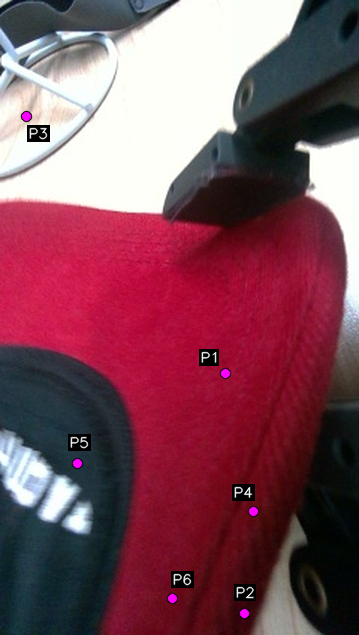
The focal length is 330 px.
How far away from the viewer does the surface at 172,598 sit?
6.9 centimeters
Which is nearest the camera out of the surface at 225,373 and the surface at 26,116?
The surface at 225,373
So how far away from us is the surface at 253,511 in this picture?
6.8 centimeters
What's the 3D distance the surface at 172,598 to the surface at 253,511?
2.6 centimeters
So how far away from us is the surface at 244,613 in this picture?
6.6 centimeters
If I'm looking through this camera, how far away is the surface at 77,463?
9.2 centimeters
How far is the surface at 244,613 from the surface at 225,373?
5.0 centimeters
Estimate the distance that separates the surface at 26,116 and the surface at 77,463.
24.9 centimeters
